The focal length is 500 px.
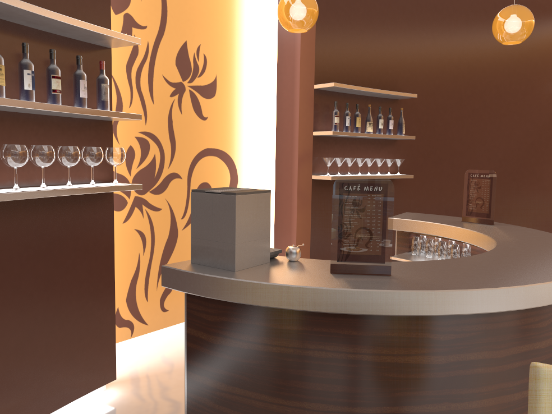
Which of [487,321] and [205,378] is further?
[205,378]

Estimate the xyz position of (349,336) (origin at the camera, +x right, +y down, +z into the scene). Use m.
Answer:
(0.29, 0.51, 1.96)

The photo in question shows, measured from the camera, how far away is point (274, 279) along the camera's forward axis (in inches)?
79.3

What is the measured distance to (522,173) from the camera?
254 inches

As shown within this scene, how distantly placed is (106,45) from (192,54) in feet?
5.43

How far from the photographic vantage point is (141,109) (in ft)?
13.8

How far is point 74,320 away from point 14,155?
43.9 inches

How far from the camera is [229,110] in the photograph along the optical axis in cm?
498

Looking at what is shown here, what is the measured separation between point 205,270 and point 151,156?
2.41 metres

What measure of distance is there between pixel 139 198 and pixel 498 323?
3.09 meters

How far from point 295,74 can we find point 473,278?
4230mm

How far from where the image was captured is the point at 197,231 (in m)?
2.25

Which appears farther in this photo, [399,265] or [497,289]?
[399,265]

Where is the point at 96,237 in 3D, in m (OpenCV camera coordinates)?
(-1.11, 0.19, 3.08)

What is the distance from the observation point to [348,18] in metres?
5.00

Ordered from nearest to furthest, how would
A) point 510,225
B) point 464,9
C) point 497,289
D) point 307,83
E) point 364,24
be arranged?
point 497,289
point 510,225
point 307,83
point 364,24
point 464,9

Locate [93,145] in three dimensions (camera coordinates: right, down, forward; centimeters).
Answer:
(-111, -37, 302)

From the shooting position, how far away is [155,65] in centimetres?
427

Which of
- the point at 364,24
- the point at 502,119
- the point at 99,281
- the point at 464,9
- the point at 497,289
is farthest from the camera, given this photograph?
the point at 502,119

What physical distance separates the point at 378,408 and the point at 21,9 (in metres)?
2.33

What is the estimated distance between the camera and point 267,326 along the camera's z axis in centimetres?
204

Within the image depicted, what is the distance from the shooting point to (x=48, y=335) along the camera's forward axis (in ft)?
9.23

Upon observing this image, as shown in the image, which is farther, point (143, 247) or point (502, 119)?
point (502, 119)
